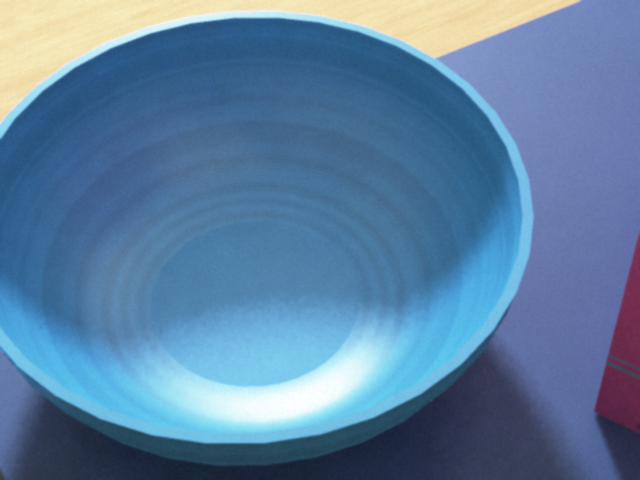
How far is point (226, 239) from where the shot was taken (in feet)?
1.491

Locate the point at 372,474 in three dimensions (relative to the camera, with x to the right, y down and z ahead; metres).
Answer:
(0.015, 0.067, 0.403)

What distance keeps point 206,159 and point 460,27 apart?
48.57 inches

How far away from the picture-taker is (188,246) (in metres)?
0.453

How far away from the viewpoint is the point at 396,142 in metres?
0.455

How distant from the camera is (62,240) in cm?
43.8

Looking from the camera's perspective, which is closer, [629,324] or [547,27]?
[629,324]

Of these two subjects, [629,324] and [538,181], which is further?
[538,181]

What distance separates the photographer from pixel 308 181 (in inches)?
18.29

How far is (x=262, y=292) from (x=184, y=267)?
0.027m

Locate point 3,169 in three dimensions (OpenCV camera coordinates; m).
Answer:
(-0.095, -0.021, 0.423)

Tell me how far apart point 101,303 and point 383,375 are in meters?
0.091

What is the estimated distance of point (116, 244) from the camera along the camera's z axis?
44.9cm

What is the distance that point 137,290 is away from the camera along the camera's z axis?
1.446 ft

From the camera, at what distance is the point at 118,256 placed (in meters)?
0.447

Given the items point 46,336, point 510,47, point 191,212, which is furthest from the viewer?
point 510,47

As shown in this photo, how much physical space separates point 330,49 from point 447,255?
0.078 meters

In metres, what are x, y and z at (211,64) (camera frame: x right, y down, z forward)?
(-0.035, -0.057, 0.461)

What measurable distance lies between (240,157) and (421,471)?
0.413ft

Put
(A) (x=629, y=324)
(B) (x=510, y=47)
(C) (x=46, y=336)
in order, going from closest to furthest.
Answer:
(A) (x=629, y=324)
(C) (x=46, y=336)
(B) (x=510, y=47)

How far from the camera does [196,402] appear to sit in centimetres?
41.3

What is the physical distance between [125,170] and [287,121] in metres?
0.056
